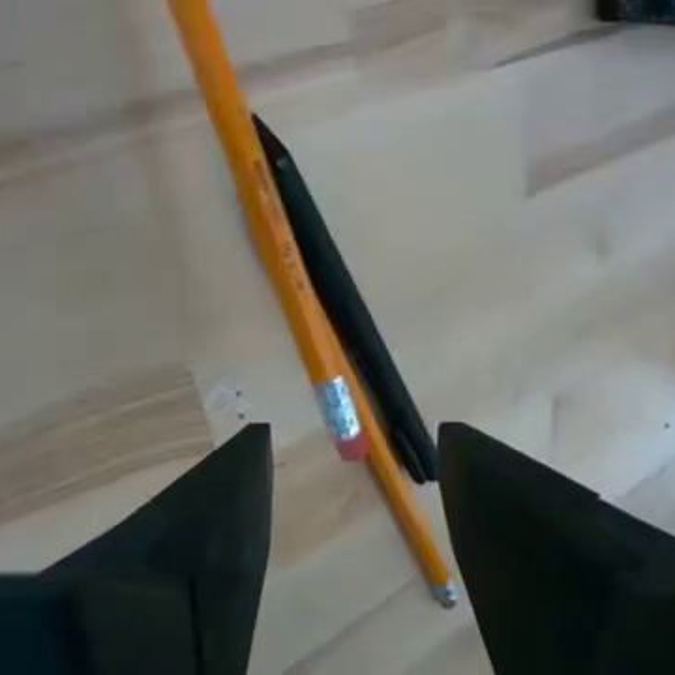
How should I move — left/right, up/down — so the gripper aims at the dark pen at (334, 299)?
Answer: Left by 0.1 cm, up by 0.9 cm
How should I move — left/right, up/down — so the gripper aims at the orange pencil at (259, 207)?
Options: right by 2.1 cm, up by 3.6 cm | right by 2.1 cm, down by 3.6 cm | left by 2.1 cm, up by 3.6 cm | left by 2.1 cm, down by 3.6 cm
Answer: left by 2.1 cm, up by 3.6 cm
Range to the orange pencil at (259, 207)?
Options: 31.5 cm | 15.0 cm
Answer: 15.0 cm
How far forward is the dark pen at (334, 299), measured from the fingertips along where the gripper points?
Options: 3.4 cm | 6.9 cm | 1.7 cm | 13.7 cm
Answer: 6.9 cm
